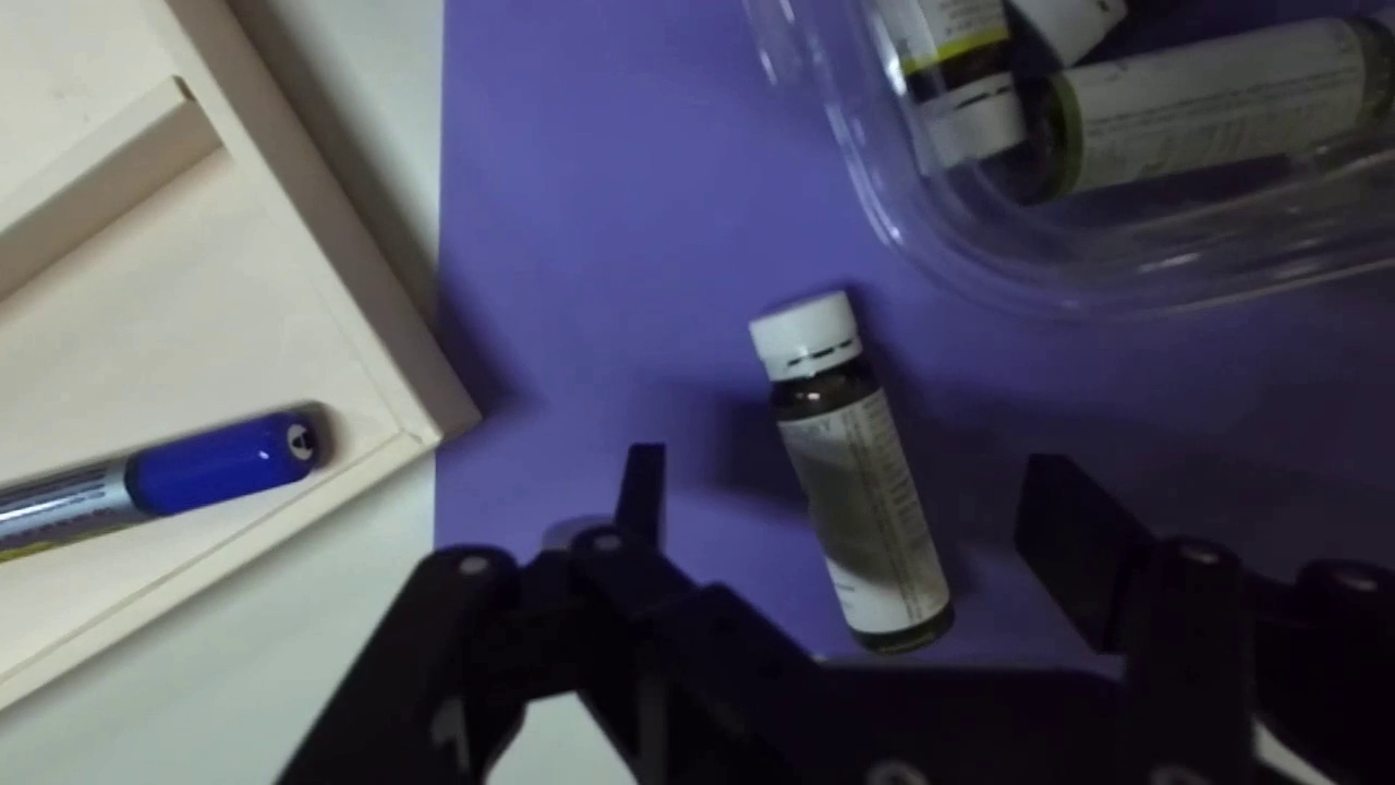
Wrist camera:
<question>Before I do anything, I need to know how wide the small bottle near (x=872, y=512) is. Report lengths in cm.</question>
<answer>2.2 cm</answer>
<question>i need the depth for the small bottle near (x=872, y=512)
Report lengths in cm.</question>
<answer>That's 16.7 cm.</answer>
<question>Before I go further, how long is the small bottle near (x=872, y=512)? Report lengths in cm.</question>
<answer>Around 7.9 cm long.</answer>
